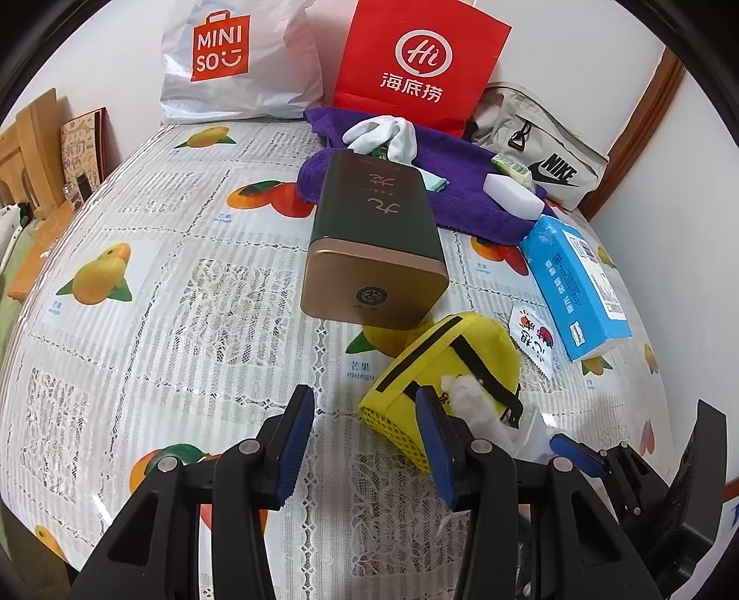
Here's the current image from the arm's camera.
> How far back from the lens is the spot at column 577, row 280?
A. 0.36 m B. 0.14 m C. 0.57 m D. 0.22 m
D
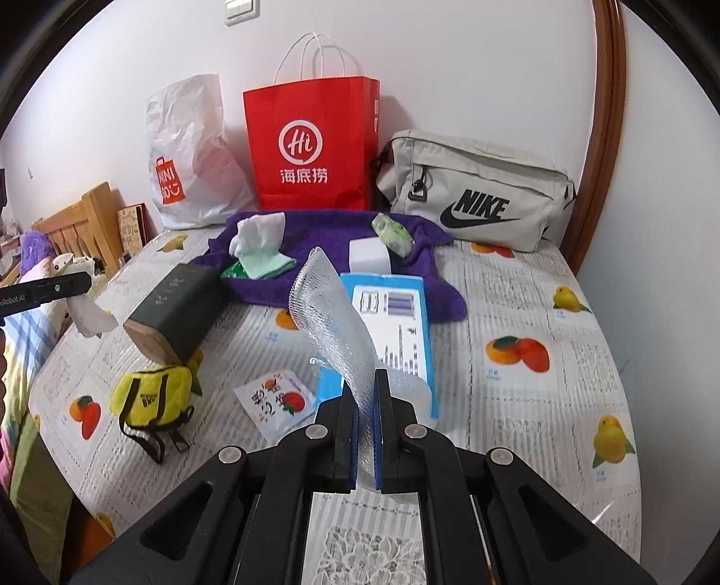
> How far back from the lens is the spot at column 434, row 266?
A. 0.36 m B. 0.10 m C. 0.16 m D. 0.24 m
A
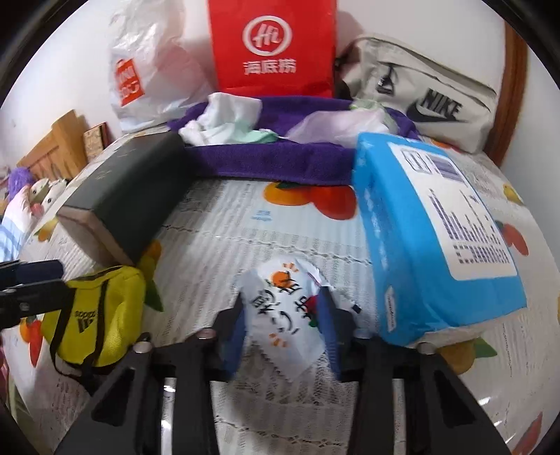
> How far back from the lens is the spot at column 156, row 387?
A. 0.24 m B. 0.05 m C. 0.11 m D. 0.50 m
B
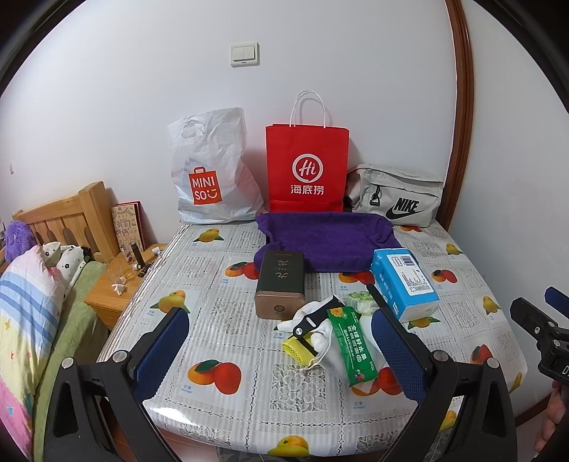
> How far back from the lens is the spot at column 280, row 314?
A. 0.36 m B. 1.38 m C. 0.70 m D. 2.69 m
A
